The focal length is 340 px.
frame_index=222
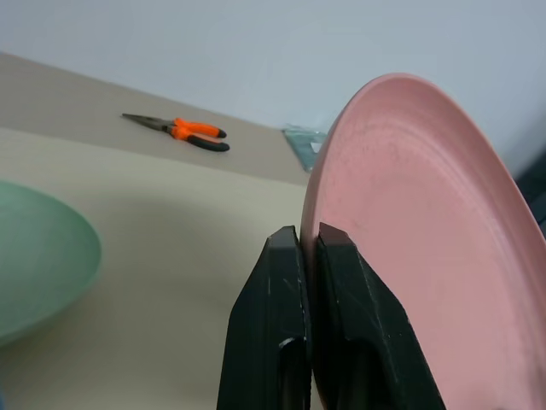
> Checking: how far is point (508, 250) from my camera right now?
21.2 centimetres.
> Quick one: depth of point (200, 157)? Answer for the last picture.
49.2 centimetres.
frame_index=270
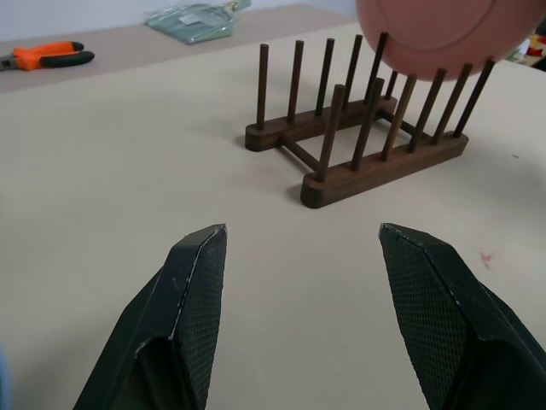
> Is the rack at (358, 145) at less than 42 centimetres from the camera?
Yes.
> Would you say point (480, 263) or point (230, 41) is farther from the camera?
Point (230, 41).
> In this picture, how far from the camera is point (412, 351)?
8.3 centimetres.
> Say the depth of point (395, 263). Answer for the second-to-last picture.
14.5 centimetres.
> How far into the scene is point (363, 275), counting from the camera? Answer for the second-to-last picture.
7.1 centimetres.
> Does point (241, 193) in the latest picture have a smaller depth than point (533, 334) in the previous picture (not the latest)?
No.
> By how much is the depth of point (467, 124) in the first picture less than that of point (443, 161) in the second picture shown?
13.9 centimetres.
